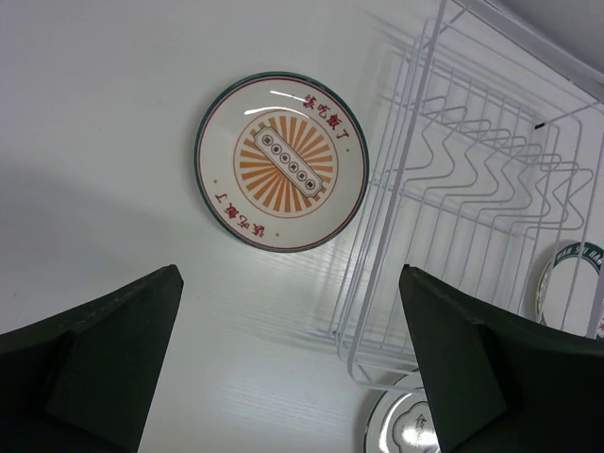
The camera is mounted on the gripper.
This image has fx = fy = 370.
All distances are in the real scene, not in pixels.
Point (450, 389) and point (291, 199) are 13.4 inches apart.
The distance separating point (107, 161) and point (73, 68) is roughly 3.7 inches.
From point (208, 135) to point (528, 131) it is 18.2 inches.
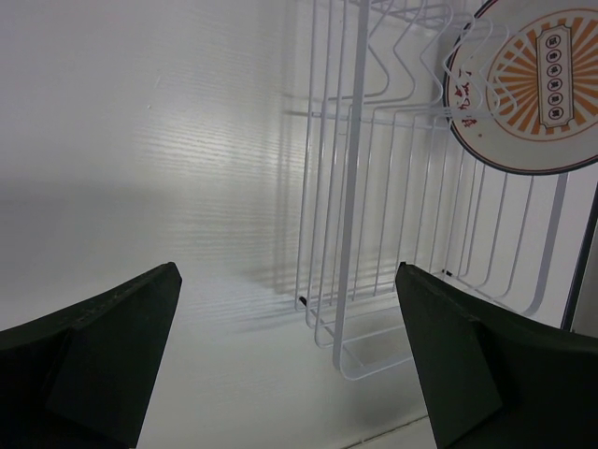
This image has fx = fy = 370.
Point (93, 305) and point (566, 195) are 30.4 inches apart.
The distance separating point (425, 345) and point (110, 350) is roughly 3.6 inches.
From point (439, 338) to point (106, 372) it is 3.5 inches.
